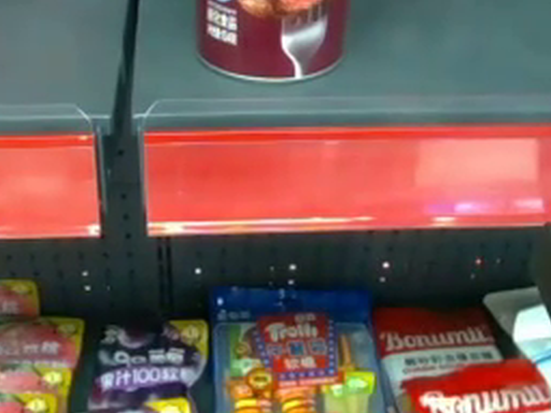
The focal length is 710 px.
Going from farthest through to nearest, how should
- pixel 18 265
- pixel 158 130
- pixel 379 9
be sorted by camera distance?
pixel 18 265, pixel 379 9, pixel 158 130

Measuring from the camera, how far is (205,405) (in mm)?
622

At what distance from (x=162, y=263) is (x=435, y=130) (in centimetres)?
45.8

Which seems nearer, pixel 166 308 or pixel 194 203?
pixel 194 203

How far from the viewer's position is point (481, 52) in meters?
0.314

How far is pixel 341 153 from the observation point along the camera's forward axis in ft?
0.855

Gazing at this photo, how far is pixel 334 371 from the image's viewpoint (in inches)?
25.07

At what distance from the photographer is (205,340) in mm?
663

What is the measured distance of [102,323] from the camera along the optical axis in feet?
2.291

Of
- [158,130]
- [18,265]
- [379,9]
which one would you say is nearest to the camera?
[158,130]

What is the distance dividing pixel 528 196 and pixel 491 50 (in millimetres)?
75

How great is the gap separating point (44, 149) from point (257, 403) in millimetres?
409

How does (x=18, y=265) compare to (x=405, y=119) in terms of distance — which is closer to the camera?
(x=405, y=119)

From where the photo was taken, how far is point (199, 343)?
66.0cm

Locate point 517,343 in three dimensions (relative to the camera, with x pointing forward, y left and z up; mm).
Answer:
(670, -231, -133)

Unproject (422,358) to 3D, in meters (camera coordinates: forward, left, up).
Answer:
(0.674, -0.144, -0.150)

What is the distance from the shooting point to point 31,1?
35.2 centimetres

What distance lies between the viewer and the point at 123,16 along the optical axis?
0.339m

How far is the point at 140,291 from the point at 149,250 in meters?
0.054

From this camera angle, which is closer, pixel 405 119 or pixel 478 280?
pixel 405 119

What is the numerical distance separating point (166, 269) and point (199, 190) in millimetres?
442

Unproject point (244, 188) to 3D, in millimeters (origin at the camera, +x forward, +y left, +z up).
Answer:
(260, 12, 6)

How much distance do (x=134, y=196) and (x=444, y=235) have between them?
0.507 metres
